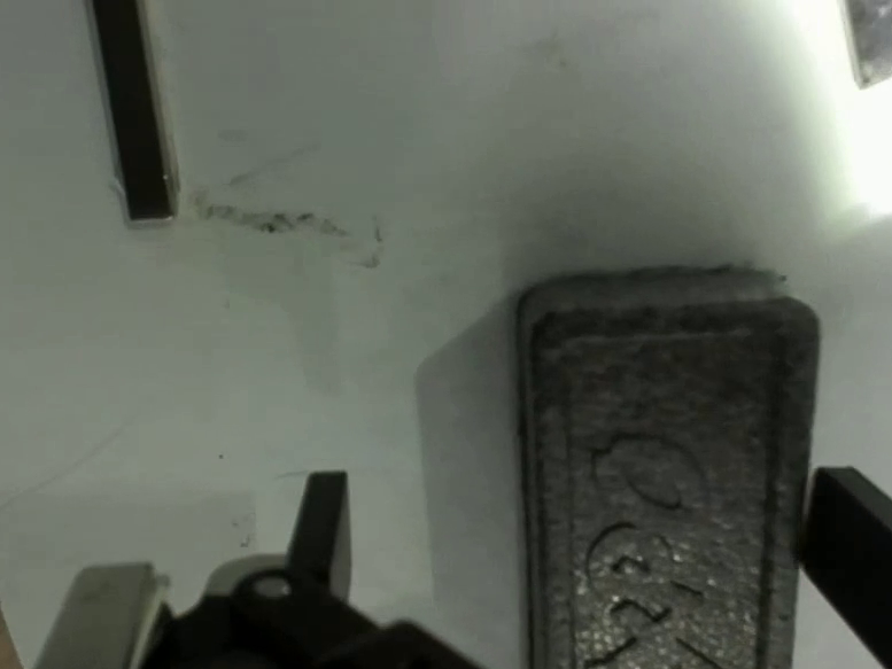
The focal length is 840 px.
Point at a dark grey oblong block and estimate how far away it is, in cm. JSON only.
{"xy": [668, 354], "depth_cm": 15.2}
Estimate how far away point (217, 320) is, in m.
0.190
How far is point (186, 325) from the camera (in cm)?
19.2
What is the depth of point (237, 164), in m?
0.179
